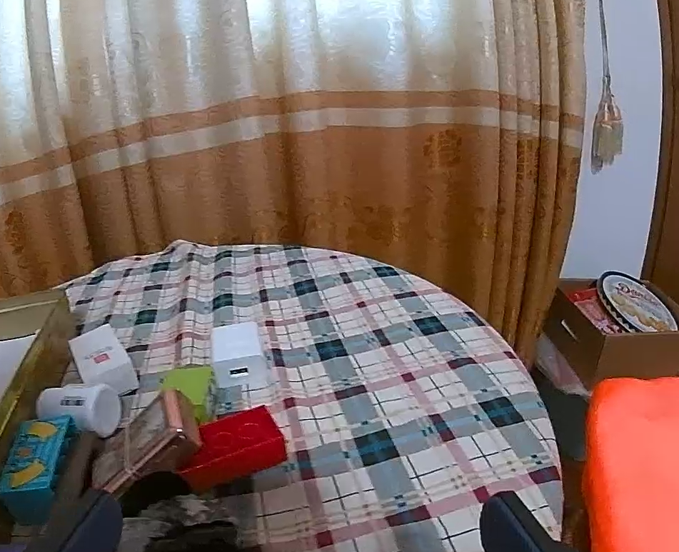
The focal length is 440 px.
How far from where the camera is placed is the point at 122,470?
18.8 centimetres

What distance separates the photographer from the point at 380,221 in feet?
2.70

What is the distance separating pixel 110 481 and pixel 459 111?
2.613ft

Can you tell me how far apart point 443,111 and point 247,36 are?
0.39 metres

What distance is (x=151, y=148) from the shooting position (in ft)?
2.04

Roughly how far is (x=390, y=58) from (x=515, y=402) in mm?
633

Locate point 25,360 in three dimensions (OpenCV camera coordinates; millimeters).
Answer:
(-219, 49, 246)

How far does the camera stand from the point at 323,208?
73.0 cm

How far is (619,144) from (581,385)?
0.60 meters

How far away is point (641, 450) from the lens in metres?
0.34

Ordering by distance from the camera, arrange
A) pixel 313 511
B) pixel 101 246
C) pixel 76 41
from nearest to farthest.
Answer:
1. pixel 313 511
2. pixel 76 41
3. pixel 101 246

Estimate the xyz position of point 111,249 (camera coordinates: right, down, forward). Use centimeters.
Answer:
(-38.4, -5.9, 67.7)

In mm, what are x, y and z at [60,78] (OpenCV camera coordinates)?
(-428, -347, 554)

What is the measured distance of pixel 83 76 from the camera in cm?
56.0

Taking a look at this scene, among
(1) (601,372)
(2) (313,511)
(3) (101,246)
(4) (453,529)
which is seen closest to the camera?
(4) (453,529)

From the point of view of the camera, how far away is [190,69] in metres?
0.60

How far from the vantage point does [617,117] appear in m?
0.88

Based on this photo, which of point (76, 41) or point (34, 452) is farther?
point (76, 41)

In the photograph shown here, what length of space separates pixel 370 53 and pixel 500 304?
540 mm

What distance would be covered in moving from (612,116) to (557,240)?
39.8 centimetres

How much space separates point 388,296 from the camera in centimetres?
39.2

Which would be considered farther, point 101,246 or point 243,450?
point 101,246

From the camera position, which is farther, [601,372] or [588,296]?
[588,296]
